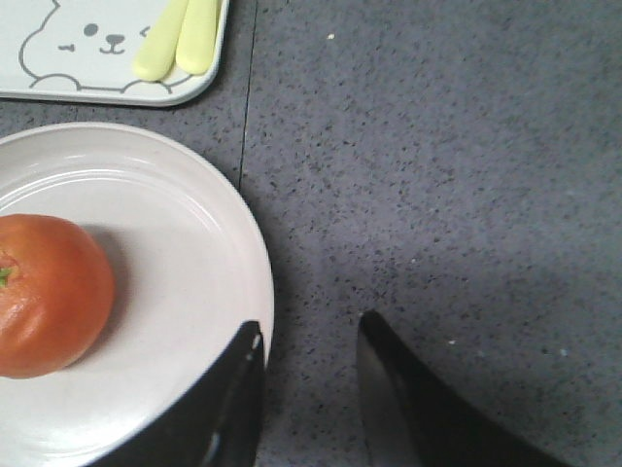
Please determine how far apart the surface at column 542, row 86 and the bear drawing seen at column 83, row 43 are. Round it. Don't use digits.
Twenty-nine centimetres
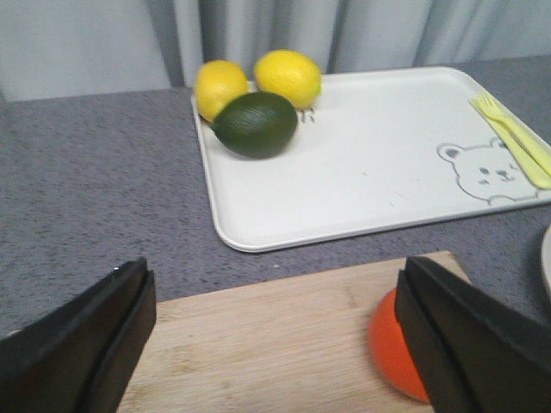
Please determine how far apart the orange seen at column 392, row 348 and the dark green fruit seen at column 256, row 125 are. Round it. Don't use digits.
Twenty-four centimetres
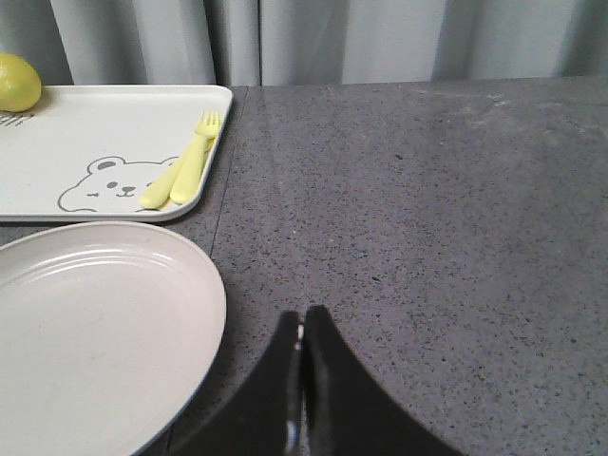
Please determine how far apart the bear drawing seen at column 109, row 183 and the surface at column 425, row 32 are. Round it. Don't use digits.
Forty-two centimetres
